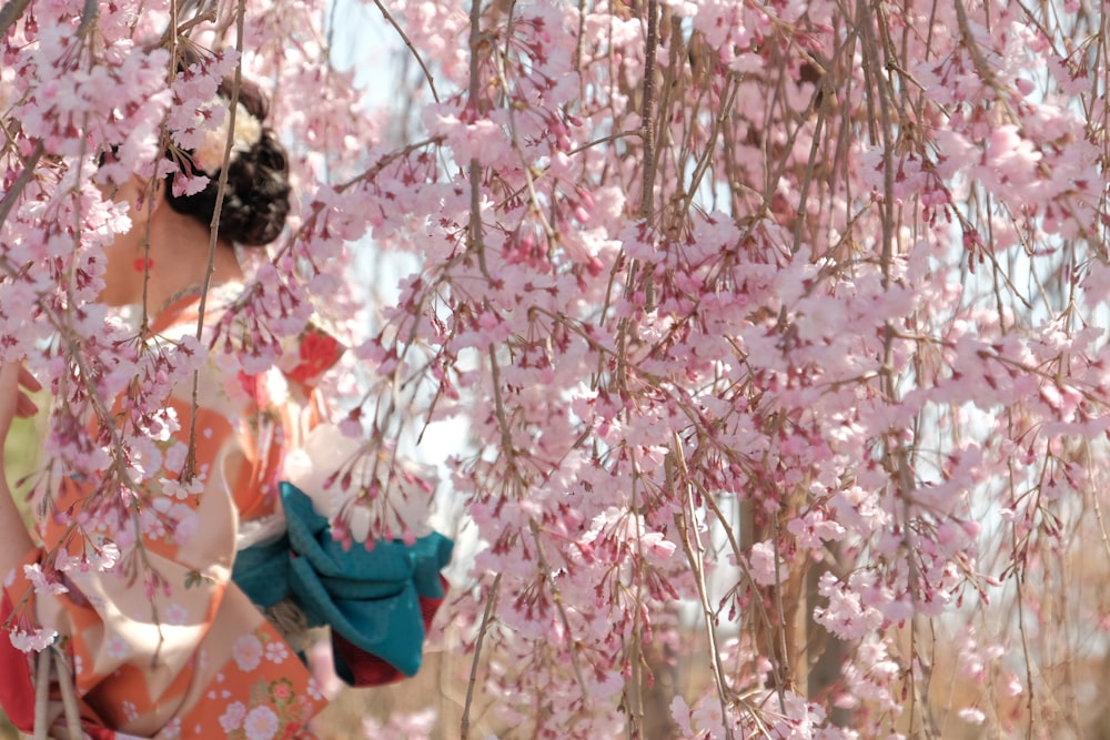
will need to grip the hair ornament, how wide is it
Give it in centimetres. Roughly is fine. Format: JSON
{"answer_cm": 7}
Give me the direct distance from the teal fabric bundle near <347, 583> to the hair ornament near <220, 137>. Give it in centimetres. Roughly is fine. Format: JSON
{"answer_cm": 54}
